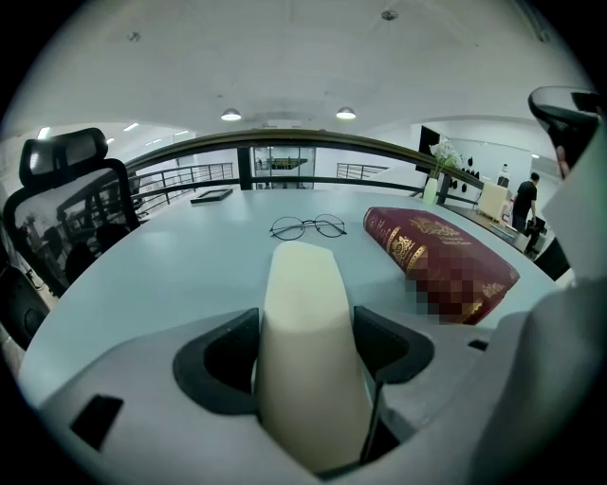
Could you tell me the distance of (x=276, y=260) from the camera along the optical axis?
122 mm

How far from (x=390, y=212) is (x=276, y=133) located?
0.609 metres

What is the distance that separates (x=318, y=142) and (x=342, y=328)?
28.78 inches

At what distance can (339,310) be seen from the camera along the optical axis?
3.73 inches

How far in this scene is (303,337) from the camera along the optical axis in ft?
0.249

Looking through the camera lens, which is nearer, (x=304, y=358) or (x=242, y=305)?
(x=304, y=358)

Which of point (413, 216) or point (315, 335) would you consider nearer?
point (315, 335)

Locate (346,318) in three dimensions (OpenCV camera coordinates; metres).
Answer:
(0.028, 0.055, 0.089)

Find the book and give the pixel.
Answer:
(440, 256)

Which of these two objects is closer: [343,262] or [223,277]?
[223,277]

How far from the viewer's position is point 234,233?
0.752 ft

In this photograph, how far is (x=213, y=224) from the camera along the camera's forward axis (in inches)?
10.31

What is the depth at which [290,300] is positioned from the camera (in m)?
0.097

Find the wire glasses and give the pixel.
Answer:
[308, 227]

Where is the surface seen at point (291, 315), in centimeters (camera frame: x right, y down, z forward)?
(-1.0, 5.2, 8.8)

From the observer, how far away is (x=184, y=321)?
3.57 inches

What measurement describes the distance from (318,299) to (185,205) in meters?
0.535

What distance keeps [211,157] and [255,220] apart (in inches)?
217.30

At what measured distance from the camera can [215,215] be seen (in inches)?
12.00
